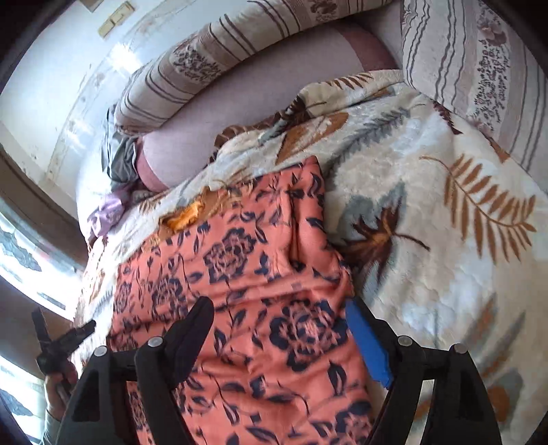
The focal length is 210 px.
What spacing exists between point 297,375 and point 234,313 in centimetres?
10.3

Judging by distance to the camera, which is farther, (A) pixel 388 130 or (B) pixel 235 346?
(A) pixel 388 130

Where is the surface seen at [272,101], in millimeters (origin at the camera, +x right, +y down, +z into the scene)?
(-11, -313, 399)

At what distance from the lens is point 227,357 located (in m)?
0.20

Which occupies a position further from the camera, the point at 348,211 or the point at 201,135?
the point at 201,135

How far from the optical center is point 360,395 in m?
0.12

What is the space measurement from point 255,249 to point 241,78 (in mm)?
406

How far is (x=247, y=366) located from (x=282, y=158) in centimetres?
32.0

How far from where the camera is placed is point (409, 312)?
14.6cm

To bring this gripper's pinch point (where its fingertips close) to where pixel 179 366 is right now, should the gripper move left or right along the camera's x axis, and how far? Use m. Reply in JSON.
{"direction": "left", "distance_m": 0.036}

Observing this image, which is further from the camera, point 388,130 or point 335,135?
point 335,135

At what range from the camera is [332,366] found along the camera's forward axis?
144 mm

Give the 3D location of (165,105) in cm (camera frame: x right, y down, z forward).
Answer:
(-26.3, -31.7, 36.6)

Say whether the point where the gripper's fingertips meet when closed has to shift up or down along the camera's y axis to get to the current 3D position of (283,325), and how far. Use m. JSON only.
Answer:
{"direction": "down", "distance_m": 0.044}

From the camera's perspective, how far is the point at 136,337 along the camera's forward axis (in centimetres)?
28.4

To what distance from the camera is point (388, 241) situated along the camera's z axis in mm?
185

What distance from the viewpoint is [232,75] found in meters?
0.37

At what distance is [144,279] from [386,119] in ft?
1.69

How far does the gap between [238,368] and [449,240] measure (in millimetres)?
245

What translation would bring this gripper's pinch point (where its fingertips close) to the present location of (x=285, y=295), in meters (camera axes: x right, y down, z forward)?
(0.007, 0.019, 0.077)

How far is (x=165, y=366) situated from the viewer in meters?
0.06

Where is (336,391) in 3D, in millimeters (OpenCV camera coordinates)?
(47, 119, 131)

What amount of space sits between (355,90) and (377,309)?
40.8 centimetres

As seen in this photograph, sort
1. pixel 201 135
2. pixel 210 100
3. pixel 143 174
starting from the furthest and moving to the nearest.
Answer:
pixel 143 174 > pixel 201 135 > pixel 210 100

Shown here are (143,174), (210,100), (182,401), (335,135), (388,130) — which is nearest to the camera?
(182,401)

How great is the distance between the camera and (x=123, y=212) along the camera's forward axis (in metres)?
0.58

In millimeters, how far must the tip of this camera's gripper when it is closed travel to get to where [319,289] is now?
67
